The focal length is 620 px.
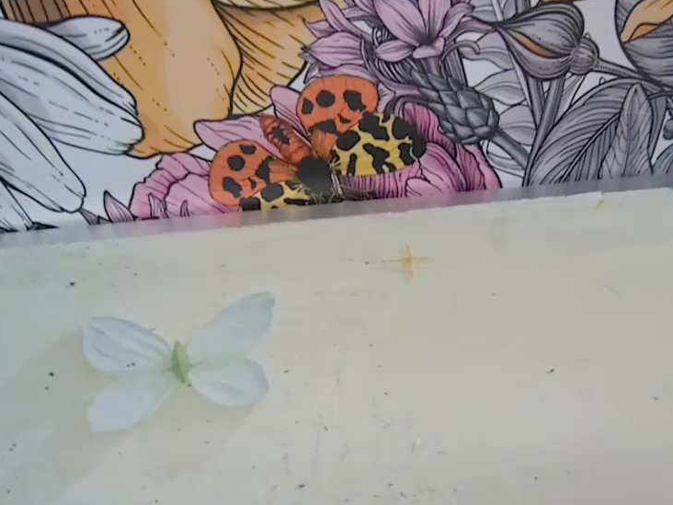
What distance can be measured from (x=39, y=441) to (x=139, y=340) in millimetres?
67

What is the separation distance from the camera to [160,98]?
0.448 m

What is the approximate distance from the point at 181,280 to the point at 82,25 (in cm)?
14.7

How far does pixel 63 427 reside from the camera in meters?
0.329

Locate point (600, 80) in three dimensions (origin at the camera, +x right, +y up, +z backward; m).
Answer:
(0.187, 0.112, -0.428)

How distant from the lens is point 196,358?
0.351 metres

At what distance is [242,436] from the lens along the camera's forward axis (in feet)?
1.008

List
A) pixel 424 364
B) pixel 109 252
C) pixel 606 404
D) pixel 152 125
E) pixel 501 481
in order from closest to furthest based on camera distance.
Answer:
1. pixel 501 481
2. pixel 606 404
3. pixel 424 364
4. pixel 109 252
5. pixel 152 125

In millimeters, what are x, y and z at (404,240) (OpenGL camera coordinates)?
(45, 5, -398)

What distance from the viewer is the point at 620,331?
1.049 feet

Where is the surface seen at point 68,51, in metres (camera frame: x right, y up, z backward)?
(-0.149, 0.105, -0.432)

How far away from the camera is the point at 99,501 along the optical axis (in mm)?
293

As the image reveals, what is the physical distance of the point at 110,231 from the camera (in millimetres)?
441

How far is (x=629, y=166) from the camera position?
18.21 inches

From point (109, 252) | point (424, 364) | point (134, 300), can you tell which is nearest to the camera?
point (424, 364)

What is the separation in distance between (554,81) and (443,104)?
0.259ft

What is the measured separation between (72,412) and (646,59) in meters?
0.406

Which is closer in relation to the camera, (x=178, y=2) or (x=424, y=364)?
(x=424, y=364)

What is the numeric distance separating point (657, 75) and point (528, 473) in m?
0.300

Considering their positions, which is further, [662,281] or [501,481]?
[662,281]

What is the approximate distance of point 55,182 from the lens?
485 mm

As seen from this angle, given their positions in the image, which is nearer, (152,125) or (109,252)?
(109,252)

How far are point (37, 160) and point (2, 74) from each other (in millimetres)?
54
